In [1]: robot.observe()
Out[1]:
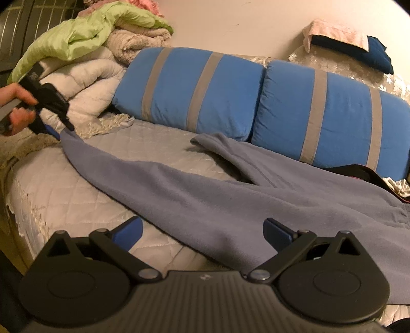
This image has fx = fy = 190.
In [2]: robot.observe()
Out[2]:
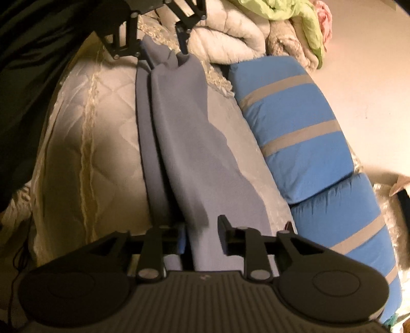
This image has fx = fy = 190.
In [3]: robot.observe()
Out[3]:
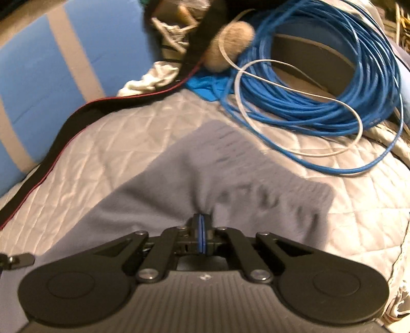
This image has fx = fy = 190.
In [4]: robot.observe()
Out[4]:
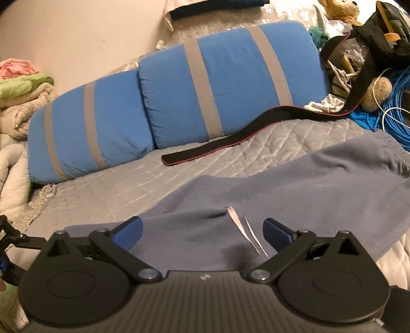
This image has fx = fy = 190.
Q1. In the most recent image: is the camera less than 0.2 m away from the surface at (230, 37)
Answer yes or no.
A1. no

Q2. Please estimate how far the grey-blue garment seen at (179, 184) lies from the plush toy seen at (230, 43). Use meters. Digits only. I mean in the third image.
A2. 0.306

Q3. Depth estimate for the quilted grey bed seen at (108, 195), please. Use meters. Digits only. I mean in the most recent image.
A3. 0.424

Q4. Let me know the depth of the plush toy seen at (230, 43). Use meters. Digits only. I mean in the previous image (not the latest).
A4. 0.295

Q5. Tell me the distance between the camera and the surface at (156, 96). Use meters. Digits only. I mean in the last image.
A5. 0.541

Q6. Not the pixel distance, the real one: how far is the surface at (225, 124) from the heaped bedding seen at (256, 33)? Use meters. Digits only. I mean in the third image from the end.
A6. 0.460

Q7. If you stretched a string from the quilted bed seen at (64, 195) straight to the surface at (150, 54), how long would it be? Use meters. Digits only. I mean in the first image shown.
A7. 0.719

